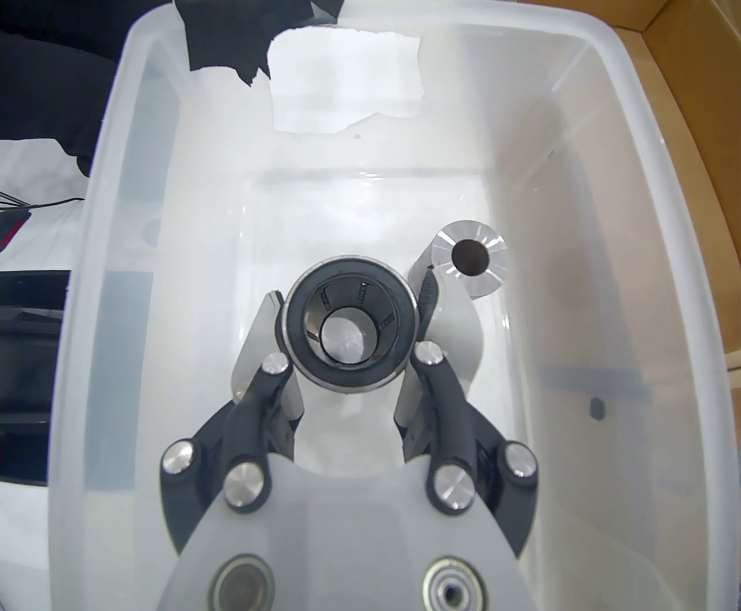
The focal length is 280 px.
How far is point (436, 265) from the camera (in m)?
0.127
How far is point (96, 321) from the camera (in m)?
0.077
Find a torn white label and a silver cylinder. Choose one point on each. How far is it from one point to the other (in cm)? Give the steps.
Torn white label: at (330, 77), depth ≈ 12.4 cm
Silver cylinder: at (469, 249), depth ≈ 13.0 cm
Difference across the image ≈ 10.3 cm
Depth difference = 13.0 - 12.4 = 0.6 cm
Total distance = √(difference across the image² + depth difference²) = √(10.3² + 0.6²) = 10.3 cm
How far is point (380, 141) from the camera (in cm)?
16.5
